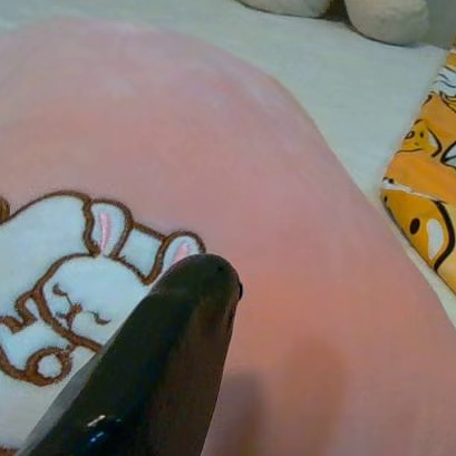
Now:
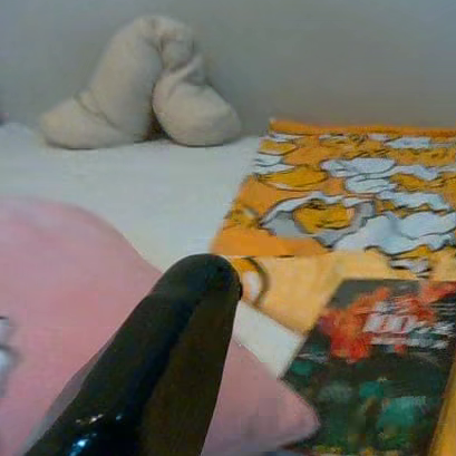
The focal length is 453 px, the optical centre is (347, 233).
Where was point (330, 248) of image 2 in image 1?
out of view
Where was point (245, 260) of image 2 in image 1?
[432, 203]
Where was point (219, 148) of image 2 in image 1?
[399, 49]
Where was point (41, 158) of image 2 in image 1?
[221, 9]
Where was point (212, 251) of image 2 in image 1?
[387, 175]
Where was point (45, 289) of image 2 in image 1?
[254, 206]
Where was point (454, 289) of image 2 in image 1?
out of view
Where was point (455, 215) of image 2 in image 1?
out of view
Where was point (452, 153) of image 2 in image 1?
out of view
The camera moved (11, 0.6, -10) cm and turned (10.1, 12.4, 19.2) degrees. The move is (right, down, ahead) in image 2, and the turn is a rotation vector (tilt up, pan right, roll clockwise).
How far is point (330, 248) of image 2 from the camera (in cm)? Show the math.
Same point in image 1: out of view, so can't triangulate
Depth ≈ 63.0 cm
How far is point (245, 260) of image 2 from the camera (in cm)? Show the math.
Same point in image 1: (432, 203)
Lens distortion: small
With the camera's turn undone = (432, 203) rotated by (-10.1, -12.4, -19.2) degrees = (333, 272)
Disparity in x = 333 - 245 = 88 px
Pixels from centre = 333 - 347 = -14 px
Depth = (focal length · move right - pixels from centre · move ahead) / disparity = (453 · 11 - (-14) · (-10)) / 88 = (4983 - 140) / 88 = 4843 / 88 = 55.0 cm
